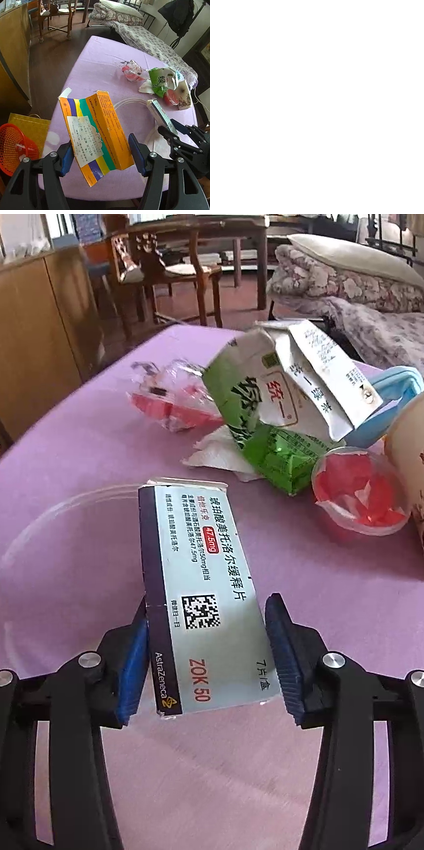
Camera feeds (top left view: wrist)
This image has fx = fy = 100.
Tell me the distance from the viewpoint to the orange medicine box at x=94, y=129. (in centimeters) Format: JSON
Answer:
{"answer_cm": 11.3}
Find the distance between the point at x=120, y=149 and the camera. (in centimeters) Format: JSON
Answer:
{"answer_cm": 10.1}
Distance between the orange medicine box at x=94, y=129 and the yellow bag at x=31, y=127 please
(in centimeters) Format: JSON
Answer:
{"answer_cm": 50.6}
